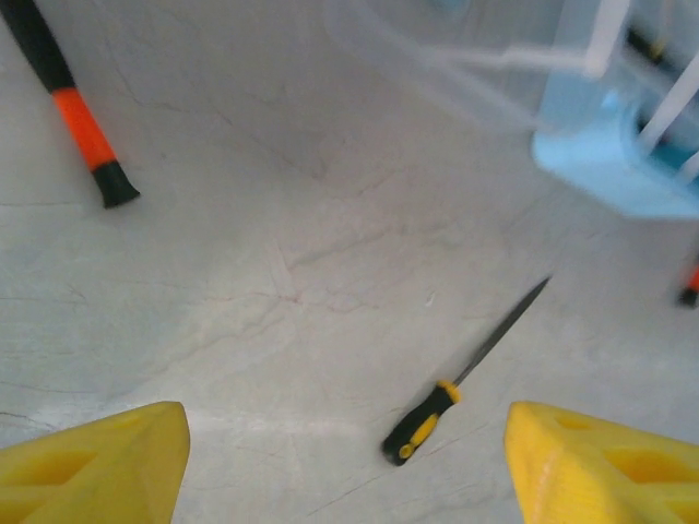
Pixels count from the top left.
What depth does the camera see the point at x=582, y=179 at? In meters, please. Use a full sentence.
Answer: From where the picture was taken, the point at x=582, y=179 is about 0.295 meters away.
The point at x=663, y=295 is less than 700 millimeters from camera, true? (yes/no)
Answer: Yes
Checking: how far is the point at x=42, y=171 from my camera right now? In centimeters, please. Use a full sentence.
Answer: The distance from the camera to the point at x=42, y=171 is 17.7 centimeters.
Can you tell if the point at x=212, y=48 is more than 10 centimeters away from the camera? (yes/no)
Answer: Yes
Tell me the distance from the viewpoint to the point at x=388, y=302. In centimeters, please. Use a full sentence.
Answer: The distance from the camera to the point at x=388, y=302 is 25.6 centimeters.
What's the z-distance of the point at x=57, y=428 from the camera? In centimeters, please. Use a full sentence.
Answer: Along the camera's viewing axis, the point at x=57, y=428 is 18.6 centimeters out.
